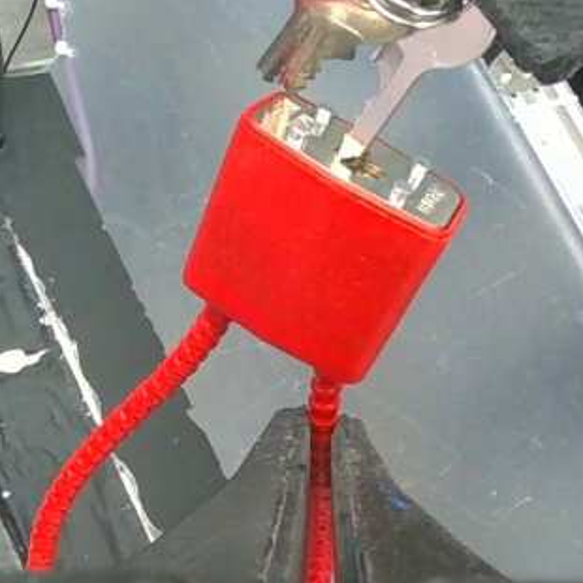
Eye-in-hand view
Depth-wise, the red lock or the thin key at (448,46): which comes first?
The thin key is nearer the lens.
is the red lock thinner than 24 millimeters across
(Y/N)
N
